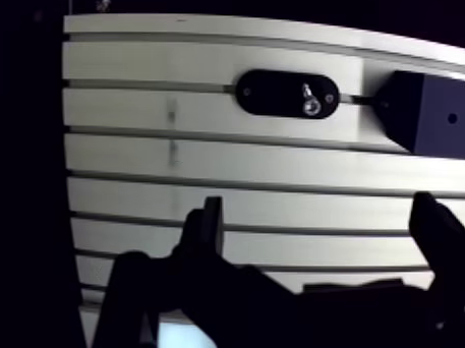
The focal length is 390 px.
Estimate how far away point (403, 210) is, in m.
0.429
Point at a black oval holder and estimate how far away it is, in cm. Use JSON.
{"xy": [287, 94], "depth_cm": 38.0}
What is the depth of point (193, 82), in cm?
39.0
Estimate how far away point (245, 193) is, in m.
0.418
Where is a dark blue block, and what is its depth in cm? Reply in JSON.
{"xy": [436, 116], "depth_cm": 32.9}
